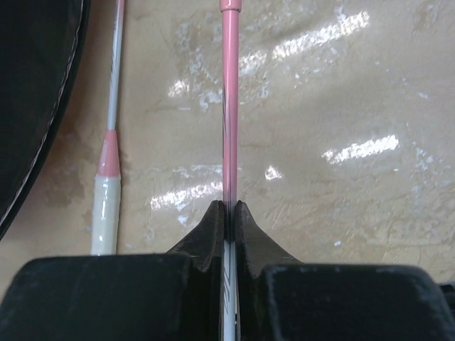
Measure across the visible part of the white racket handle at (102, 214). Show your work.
Actual span ≈ 2.5 cm
Edge pixels: (92, 214), (118, 216)
Apparent span = √((118 - 92)² + (216 - 214)²) = 26 px
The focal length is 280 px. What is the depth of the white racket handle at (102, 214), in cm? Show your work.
Depth = focal length · actual span / apparent span = 280 · 2.5 / 26 = 26.9 cm
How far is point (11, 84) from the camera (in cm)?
19.3
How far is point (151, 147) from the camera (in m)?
0.272
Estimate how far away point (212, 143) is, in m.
0.260
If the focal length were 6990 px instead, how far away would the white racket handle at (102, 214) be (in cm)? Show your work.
Depth = focal length · actual span / apparent span = 6990 · 2.5 / 26 = 672.1 cm
